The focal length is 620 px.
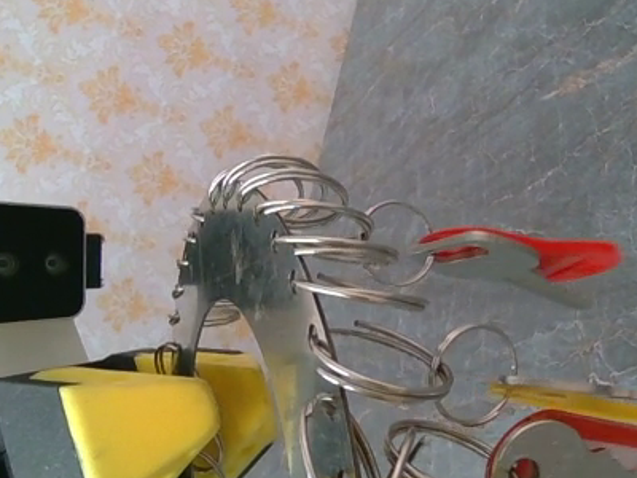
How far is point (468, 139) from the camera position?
42.1cm

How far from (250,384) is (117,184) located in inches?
20.97

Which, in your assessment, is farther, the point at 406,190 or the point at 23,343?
the point at 406,190

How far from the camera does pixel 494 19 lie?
0.427 m

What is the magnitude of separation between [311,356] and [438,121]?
0.393 m

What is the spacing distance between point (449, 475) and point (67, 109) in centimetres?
52.6

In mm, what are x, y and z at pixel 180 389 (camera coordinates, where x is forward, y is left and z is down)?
(169, 37, 41)

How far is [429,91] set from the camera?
1.605ft

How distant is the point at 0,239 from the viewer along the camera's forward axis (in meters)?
0.221

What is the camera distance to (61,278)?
0.781 feet

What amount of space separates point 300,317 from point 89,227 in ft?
2.032

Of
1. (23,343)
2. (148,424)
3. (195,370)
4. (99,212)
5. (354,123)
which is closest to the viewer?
(148,424)

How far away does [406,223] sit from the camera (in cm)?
47.1

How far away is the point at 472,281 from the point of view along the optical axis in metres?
0.378

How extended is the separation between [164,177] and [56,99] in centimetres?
12.8

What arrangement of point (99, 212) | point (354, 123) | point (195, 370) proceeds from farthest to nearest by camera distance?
point (99, 212) > point (354, 123) > point (195, 370)

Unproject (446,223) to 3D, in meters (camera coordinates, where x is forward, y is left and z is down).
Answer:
(0.421, -0.088, -0.010)

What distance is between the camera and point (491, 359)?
344 mm

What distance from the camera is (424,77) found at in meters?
0.503

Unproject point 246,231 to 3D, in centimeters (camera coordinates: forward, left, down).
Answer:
(12.3, 1.4, -0.1)

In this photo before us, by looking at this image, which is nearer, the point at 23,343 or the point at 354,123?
the point at 23,343

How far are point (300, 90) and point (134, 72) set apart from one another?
183 mm

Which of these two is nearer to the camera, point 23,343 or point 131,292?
point 23,343
